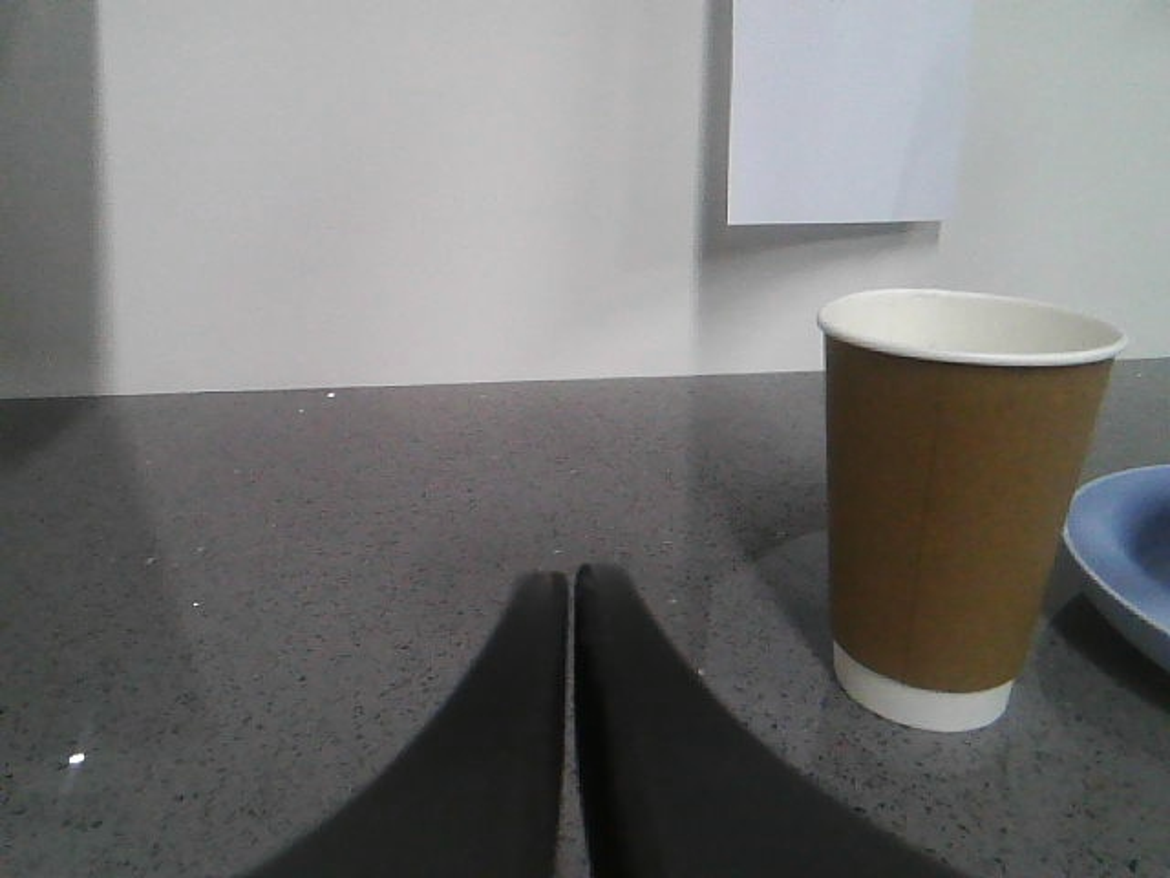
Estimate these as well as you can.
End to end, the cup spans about 15 centimetres.
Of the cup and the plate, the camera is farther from the plate.
